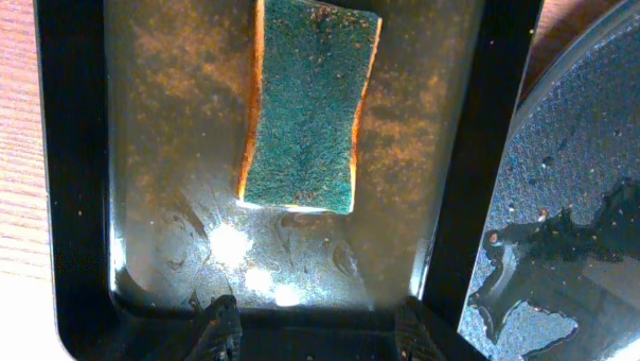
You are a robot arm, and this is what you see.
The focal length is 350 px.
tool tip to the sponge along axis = 78 mm
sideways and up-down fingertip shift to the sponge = left: 3 mm, up: 40 mm
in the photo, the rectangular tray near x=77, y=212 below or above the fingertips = above
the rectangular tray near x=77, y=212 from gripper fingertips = 125 mm
